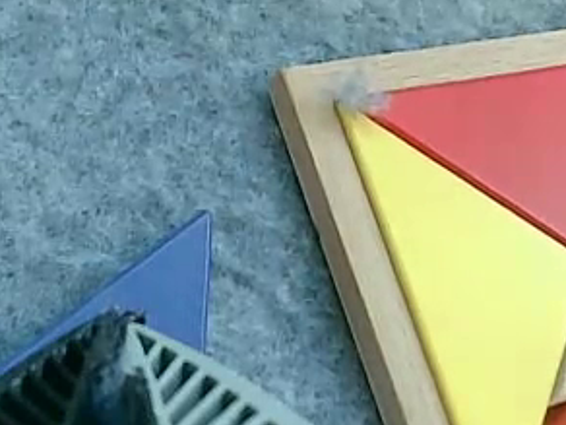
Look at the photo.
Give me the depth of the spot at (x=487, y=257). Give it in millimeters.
190 millimetres
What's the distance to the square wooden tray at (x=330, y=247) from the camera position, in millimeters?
183 millimetres
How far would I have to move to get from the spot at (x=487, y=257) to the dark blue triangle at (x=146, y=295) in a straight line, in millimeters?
74 millimetres
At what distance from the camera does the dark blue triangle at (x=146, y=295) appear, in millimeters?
162 millimetres
